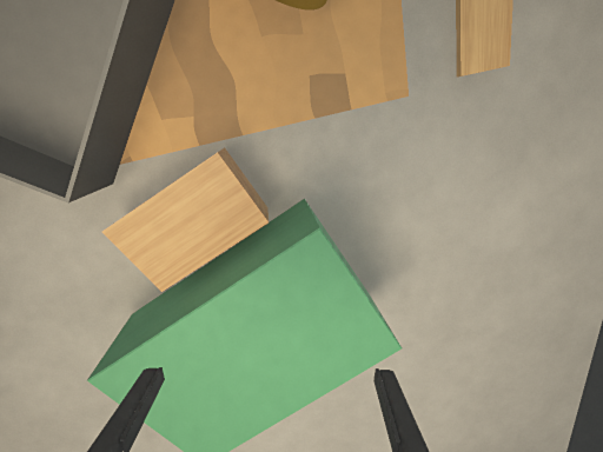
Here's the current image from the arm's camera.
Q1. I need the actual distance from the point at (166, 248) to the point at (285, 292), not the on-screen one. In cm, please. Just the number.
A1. 8

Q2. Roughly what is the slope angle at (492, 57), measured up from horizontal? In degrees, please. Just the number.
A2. 0

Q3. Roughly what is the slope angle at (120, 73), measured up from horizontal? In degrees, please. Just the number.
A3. 90

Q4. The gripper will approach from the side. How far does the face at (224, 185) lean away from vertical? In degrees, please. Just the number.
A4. 90

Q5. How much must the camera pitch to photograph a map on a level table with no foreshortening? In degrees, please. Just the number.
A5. 21

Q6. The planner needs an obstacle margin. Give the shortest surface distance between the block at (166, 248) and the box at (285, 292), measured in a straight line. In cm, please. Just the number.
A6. 1

